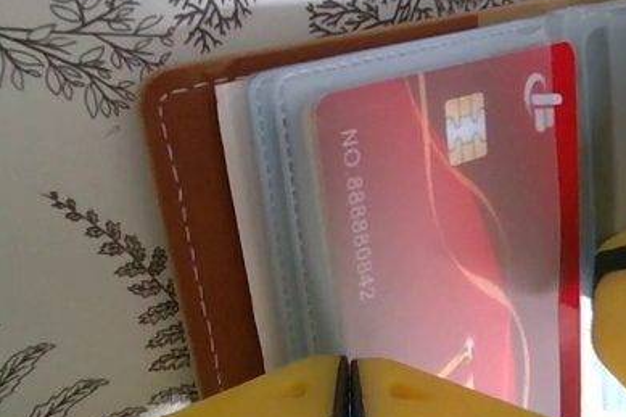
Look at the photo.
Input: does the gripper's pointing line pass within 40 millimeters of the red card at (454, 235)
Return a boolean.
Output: true
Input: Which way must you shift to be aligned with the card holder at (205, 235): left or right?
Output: left
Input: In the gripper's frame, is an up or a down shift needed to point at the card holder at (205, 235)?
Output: up
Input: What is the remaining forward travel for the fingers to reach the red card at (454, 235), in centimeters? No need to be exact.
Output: 2 centimeters
